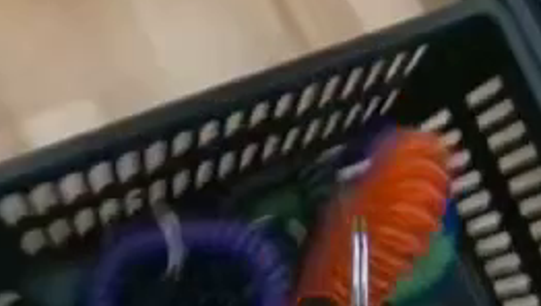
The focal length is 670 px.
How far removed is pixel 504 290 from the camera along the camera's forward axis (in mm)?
202

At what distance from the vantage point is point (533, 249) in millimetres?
188

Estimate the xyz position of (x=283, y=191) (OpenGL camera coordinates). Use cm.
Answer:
(0.4, -1.2, -20.0)

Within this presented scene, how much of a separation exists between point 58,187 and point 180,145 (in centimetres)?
2.9

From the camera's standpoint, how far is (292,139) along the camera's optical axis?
18.8 cm

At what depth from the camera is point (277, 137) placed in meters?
0.182

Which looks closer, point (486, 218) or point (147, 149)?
point (147, 149)

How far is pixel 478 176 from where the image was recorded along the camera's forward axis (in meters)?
0.200

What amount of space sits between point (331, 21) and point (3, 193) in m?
0.127

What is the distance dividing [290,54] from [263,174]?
0.046 meters

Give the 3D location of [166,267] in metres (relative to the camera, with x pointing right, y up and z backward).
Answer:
(-0.027, -0.030, -0.173)

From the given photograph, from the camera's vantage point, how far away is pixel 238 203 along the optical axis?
0.641ft

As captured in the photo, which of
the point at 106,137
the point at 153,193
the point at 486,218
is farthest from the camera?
the point at 486,218

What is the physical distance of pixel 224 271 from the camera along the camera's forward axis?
17.1 centimetres

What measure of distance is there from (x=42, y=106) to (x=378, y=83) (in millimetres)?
98

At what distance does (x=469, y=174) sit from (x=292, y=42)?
7.2 cm

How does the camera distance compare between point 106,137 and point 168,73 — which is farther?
point 168,73

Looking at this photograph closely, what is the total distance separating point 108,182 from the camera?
15.9 cm

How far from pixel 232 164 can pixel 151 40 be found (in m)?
0.055

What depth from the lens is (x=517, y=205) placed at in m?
0.189

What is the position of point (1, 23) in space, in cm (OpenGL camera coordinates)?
(-8.0, 3.8, -20.5)

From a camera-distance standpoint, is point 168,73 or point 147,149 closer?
point 147,149

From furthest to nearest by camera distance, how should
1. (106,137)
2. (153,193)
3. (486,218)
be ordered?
(486,218) > (153,193) > (106,137)
